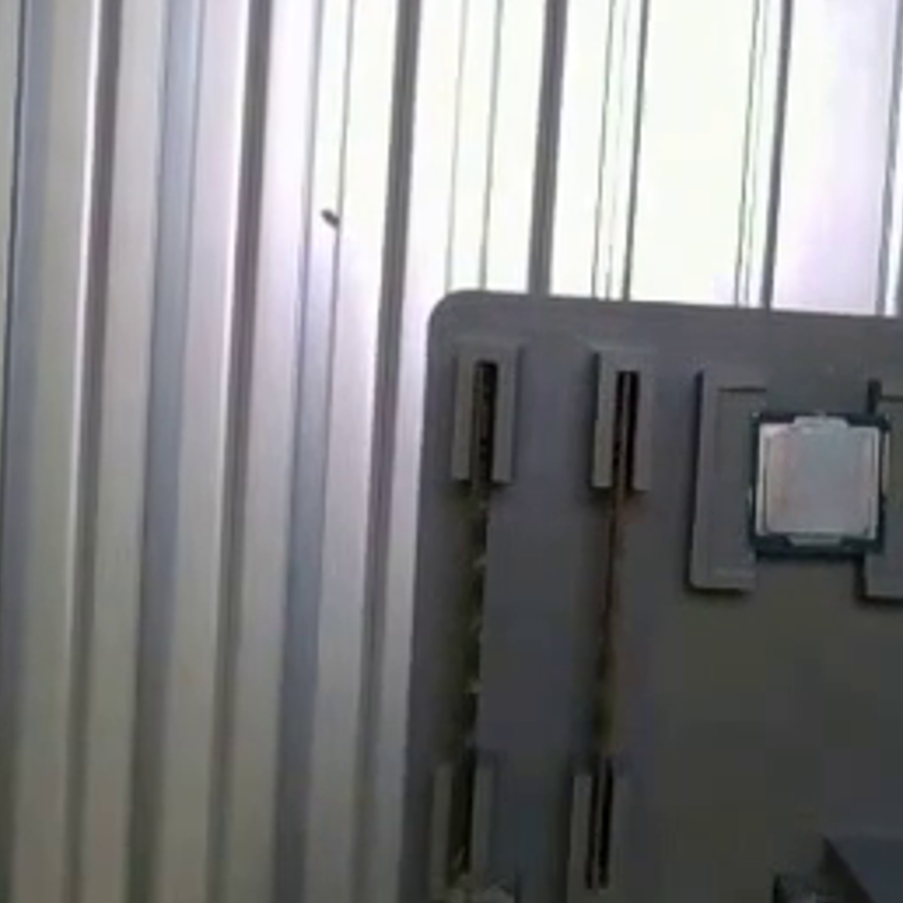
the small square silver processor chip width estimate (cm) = 3.2
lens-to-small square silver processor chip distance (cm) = 36.3
